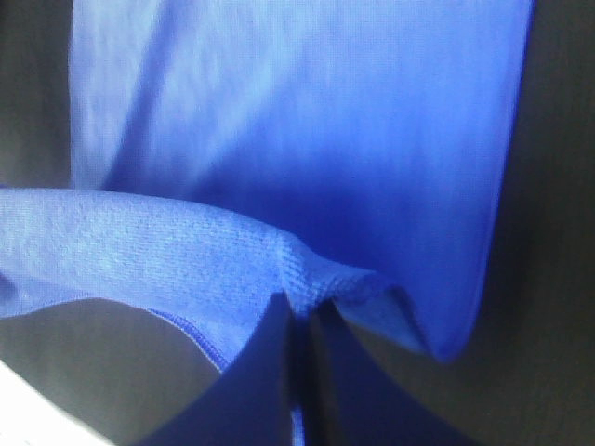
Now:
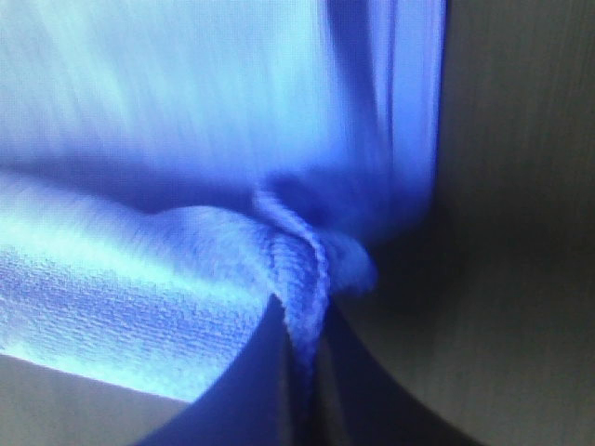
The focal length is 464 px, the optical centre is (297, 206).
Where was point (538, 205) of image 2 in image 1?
out of view
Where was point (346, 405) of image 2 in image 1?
on the gripper
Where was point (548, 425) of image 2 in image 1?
out of view
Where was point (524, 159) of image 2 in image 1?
out of view
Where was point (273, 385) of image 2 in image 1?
on the gripper
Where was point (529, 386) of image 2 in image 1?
out of view
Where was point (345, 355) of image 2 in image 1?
on the gripper
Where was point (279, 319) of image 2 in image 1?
on the gripper
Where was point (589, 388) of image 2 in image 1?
out of view
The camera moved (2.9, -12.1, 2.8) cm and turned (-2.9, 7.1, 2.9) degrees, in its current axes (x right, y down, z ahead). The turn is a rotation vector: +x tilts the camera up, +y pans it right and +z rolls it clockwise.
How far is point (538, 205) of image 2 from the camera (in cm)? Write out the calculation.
In image 1: out of view, so can't triangulate
Estimated depth ≈ 13.2 cm
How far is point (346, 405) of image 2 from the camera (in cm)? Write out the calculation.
In image 1: it moves with the camera, so can't triangulate
Estimated depth ≈ 7.0 cm
